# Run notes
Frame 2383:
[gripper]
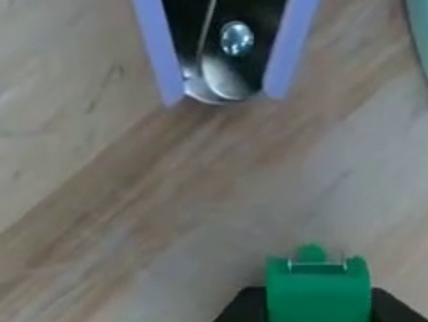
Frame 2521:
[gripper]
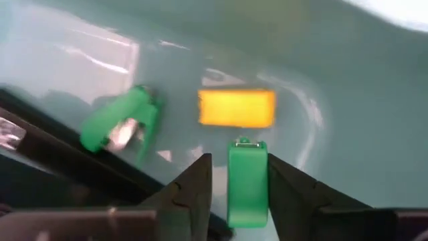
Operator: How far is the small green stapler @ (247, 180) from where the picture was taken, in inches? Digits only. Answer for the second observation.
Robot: 4
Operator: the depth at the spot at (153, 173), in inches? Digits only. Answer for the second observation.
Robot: 5
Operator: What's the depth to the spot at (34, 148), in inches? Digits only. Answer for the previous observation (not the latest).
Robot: 3
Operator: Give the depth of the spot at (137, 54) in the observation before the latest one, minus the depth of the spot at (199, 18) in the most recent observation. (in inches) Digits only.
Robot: -1
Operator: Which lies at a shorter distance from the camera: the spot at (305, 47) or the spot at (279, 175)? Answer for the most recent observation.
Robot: spot at (279, 175)
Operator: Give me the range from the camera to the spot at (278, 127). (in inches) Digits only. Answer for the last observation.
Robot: 5
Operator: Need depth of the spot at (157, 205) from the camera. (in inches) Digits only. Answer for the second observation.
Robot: 2
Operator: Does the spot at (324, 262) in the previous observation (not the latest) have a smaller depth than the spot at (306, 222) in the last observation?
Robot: No
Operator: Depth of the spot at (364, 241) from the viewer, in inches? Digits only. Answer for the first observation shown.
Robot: 4
